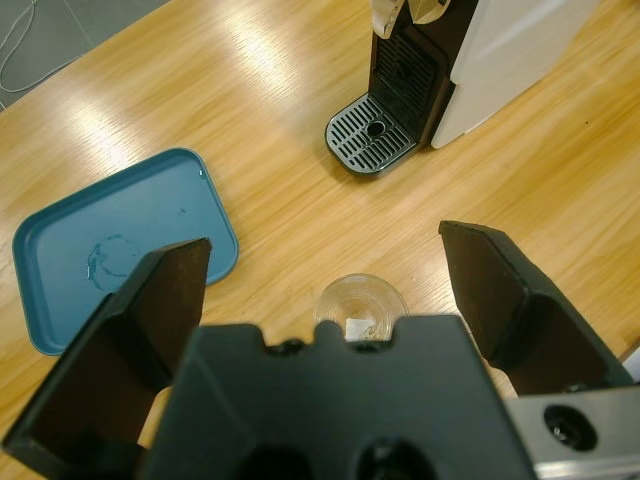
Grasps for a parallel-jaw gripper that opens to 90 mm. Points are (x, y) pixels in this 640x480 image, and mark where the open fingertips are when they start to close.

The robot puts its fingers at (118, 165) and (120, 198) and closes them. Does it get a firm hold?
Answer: Yes

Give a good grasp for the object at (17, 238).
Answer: [[95, 178], [105, 202]]

